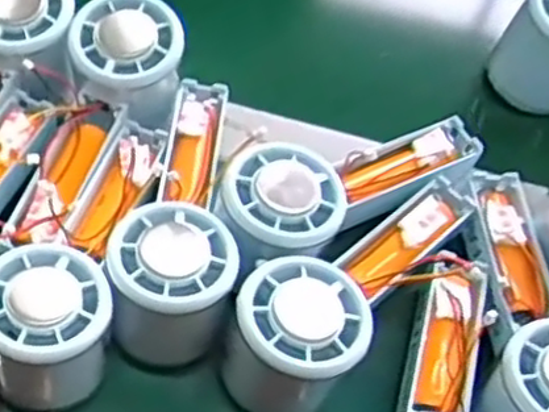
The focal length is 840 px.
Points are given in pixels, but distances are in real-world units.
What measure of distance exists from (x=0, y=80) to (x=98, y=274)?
0.141 metres

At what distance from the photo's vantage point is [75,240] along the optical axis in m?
0.387

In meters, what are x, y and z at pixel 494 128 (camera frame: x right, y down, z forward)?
(0.139, -0.049, 0.567)

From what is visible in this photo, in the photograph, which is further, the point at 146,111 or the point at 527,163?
the point at 527,163

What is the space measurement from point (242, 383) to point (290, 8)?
927mm

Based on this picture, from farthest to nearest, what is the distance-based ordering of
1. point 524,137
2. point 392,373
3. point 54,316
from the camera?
point 524,137 > point 392,373 > point 54,316

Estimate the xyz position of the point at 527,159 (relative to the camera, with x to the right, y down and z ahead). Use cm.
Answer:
(16.4, -2.9, 58.1)

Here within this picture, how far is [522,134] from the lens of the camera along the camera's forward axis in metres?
0.568

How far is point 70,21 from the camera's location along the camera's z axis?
1.413 ft

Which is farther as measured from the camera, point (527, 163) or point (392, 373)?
point (527, 163)

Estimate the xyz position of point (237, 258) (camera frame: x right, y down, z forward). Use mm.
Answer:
(-17, 23, 372)

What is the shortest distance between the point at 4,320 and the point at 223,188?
0.116 metres

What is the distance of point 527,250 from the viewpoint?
16.72 inches

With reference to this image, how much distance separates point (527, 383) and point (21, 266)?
220mm

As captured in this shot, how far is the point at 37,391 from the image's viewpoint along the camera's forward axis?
36.0 centimetres

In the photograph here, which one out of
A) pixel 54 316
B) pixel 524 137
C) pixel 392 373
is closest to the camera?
pixel 54 316

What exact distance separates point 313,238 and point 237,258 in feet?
0.124

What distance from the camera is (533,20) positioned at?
1.632 feet

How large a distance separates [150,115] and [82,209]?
0.077 m

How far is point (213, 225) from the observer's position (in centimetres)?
37.8

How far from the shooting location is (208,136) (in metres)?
0.436

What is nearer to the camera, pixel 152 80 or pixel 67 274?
pixel 67 274

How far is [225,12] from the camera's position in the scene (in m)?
1.259
